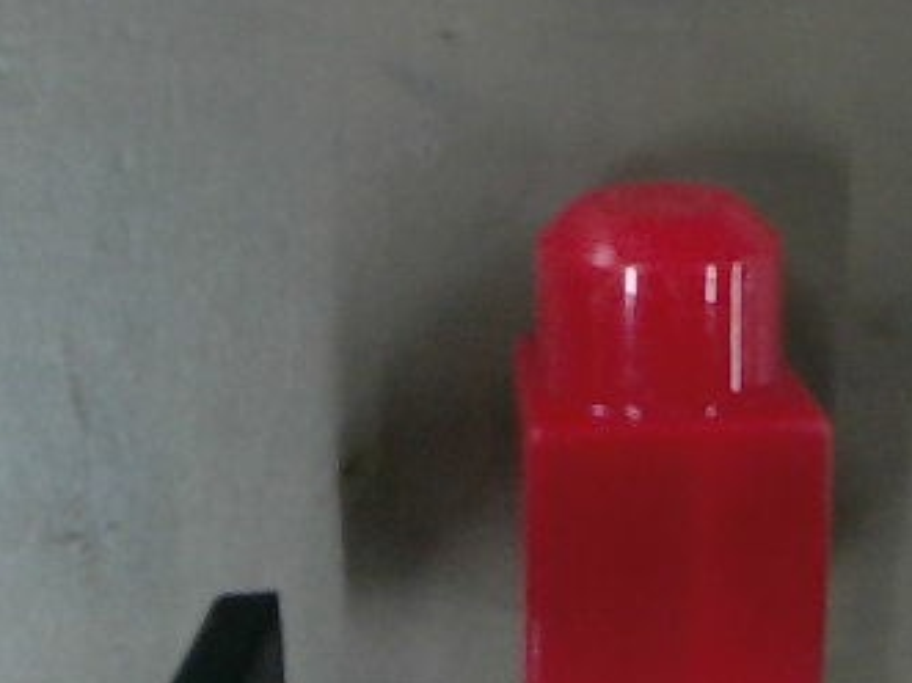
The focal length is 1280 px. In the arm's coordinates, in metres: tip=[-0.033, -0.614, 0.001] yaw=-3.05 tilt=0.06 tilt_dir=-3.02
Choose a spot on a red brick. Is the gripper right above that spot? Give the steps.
Red brick: at (676, 516)
Spot straight below the gripper: (626, 629)
Gap right in the image ≈ 0.002 m
Gap up in the image ≈ 0.026 m
Image right, in the arm's axes = (cos(yaw), sin(yaw)) = (cos(-3.05), sin(-3.05)) = (-0.996, -0.091)
Image up, in the arm's axes = (-sin(yaw), cos(yaw)) = (0.091, -0.996)
Move = gap right × image right + gap up × image up = 0.002 × (-0.996, -0.091) + 0.026 × (0.091, -0.996) = (0.000, -0.026) m
New position = tip + move = (-0.033, -0.614) + (0.000, -0.026) = (-0.033, -0.640) m
Distance to move = √(0.000² + (-0.026)²) = 0.026 m
Lined up (within 0.02 m)? 0.026 ≥ 0.02, so no
